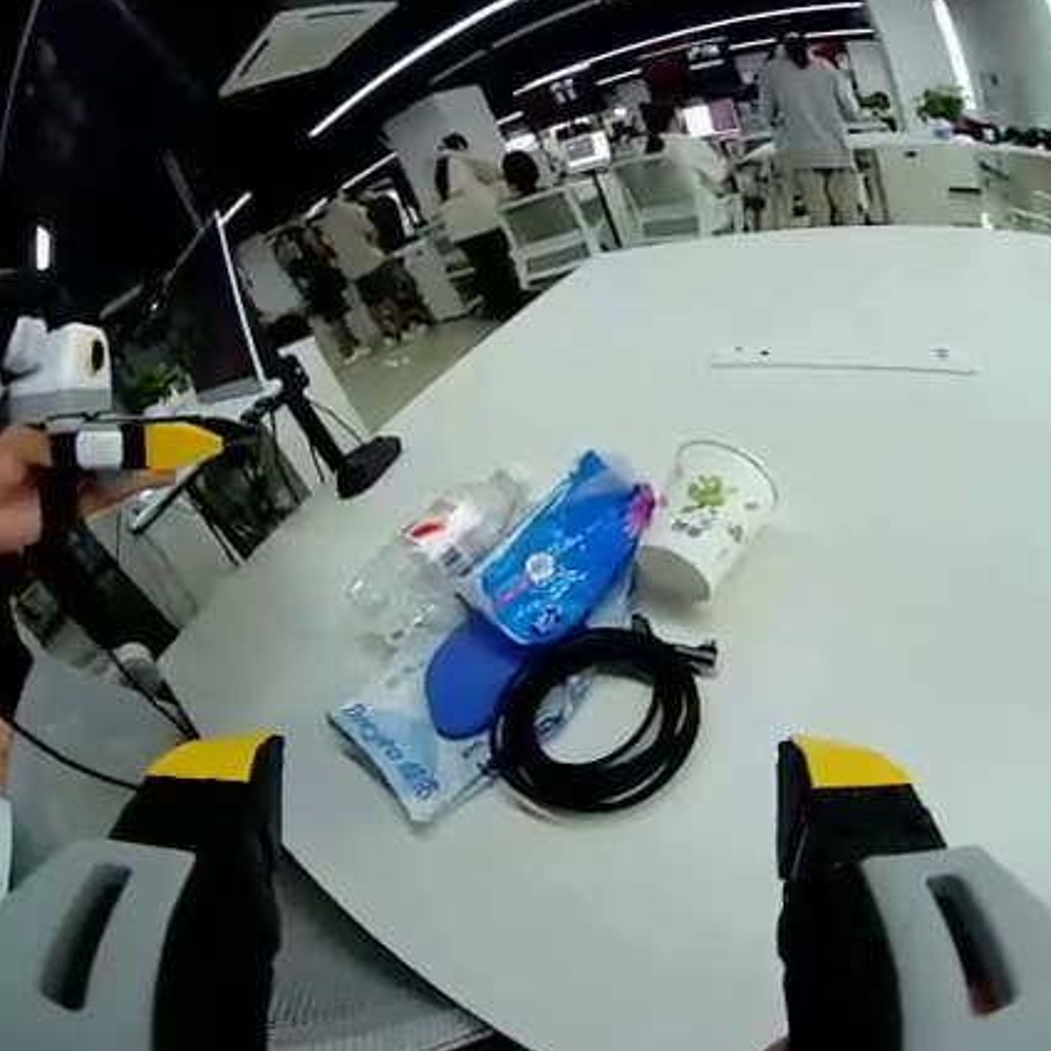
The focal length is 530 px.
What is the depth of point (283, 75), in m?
2.328
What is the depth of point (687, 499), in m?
0.292
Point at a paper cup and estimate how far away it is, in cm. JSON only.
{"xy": [722, 496], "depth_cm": 28.7}
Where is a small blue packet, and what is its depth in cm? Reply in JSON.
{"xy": [556, 566], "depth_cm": 33.4}
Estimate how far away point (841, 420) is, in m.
0.377
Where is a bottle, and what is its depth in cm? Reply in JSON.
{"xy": [402, 591], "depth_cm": 38.5}
